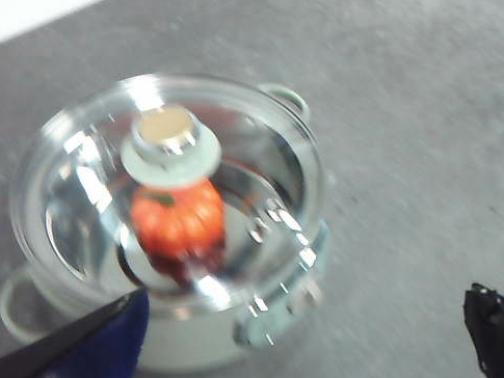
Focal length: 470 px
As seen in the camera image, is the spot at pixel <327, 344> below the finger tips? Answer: Yes.
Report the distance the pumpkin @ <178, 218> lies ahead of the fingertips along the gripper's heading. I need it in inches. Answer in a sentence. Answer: For the fingertips to be even with the pumpkin @ <178, 218>, the arm must advance 9.9 in.
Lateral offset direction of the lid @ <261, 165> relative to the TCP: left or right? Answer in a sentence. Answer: To reach the lid @ <261, 165>, the hand has to go left.
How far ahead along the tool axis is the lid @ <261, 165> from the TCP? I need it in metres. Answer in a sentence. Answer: Ignoring sideways offset, the lid @ <261, 165> is ahead of the fingertips along the tool axis by 0.339 m.
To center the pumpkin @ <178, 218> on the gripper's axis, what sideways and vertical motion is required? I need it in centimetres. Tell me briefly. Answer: You'd move 10.9 cm left and 7.6 cm down.
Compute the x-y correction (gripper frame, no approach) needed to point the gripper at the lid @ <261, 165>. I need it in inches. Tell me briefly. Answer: Move 1.9 in left and 2.1 in down.
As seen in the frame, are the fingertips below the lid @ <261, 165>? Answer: Yes.
